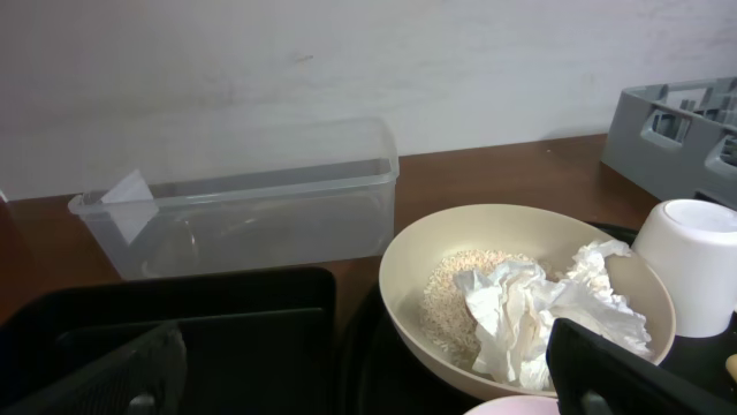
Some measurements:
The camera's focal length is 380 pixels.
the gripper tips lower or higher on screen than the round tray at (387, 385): Higher
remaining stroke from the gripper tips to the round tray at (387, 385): 11 centimetres
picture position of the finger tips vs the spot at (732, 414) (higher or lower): Higher
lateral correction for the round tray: Right
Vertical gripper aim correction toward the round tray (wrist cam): Down
